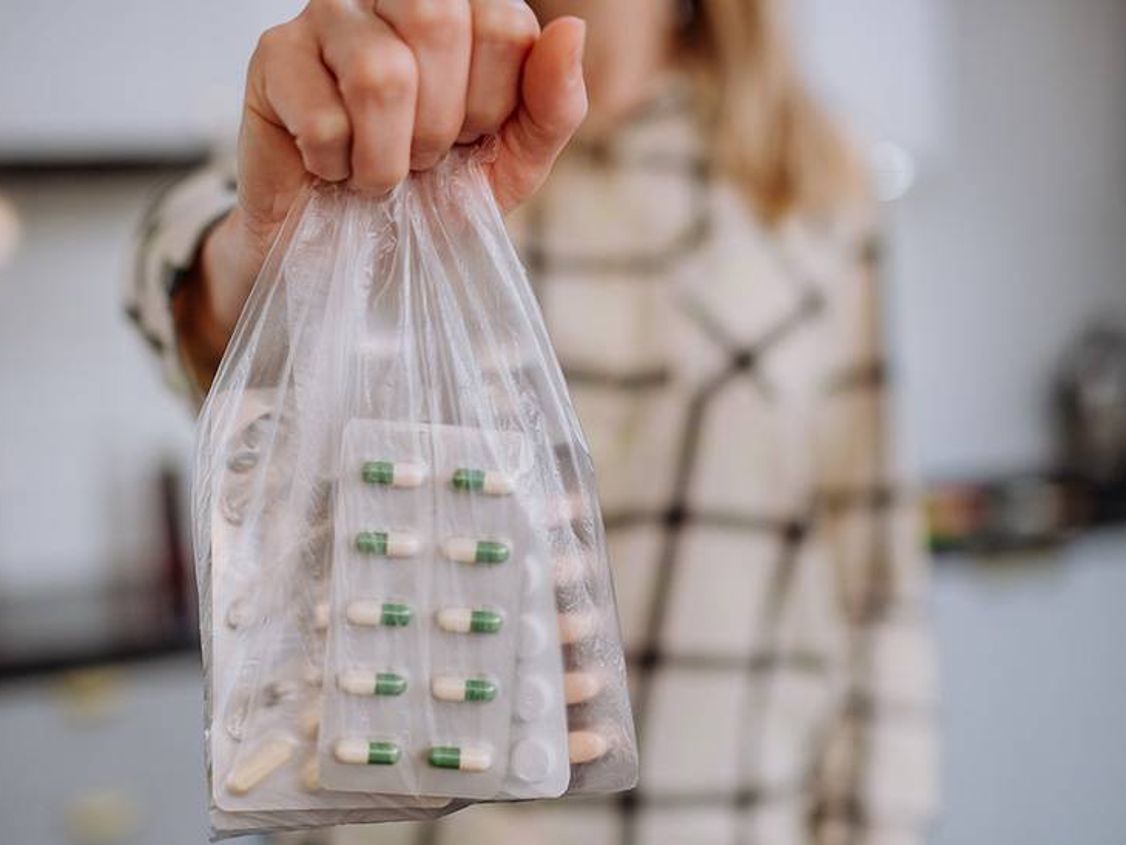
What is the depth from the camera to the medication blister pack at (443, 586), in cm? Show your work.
Edge pixels: (443, 423), (443, 798)
Real span across the line of sight ≈ 10.1 cm
Span in pixels = 798 - 423 = 375 px
Focal length ≈ 1280 px
Distance from the camera = focal length × real span / span in pixels = 1280 × 10.1 / 375 = 34.5 cm
